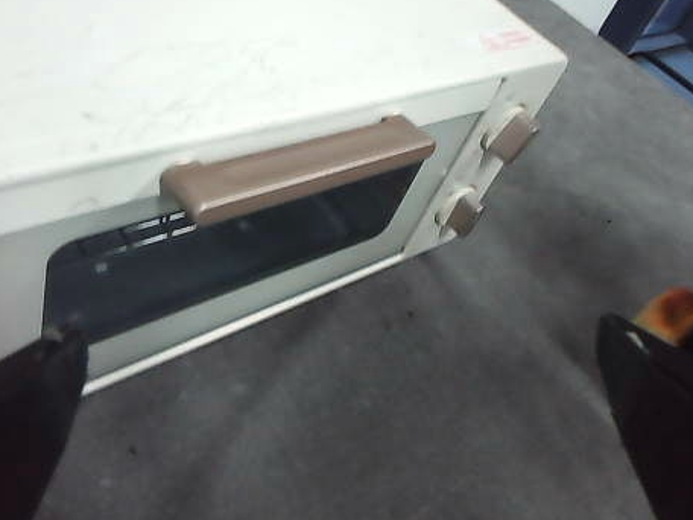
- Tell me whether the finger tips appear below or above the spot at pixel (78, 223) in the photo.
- In the photo, the finger tips are below the spot at pixel (78, 223).
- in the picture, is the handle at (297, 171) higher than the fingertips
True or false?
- True.
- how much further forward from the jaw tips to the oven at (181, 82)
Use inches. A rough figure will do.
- 7 in from the fingertips.
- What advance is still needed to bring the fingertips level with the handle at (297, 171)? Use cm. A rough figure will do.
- 17 cm.
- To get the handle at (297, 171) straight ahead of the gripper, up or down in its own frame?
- Move down.
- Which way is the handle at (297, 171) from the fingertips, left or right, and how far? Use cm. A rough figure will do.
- 2 cm left.
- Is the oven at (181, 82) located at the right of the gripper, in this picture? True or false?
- false
